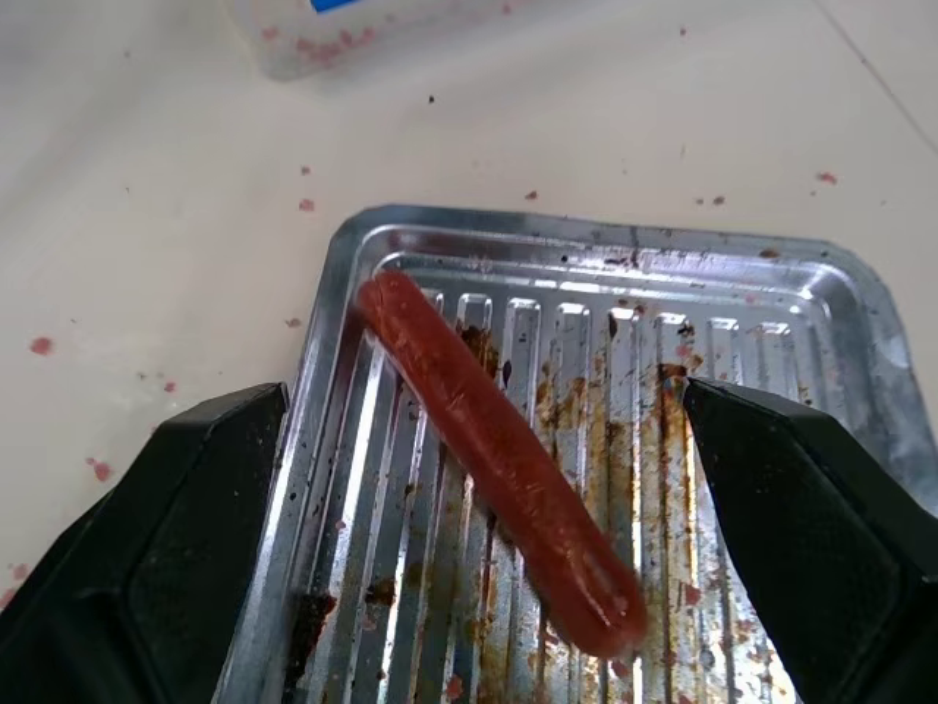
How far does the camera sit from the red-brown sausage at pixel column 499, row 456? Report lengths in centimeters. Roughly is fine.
From the viewpoint of this photo, the red-brown sausage at pixel column 499, row 456 is 12 centimeters away.
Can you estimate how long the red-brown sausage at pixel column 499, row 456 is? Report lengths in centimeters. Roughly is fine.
Judging from the image, the red-brown sausage at pixel column 499, row 456 is about 10 centimeters long.
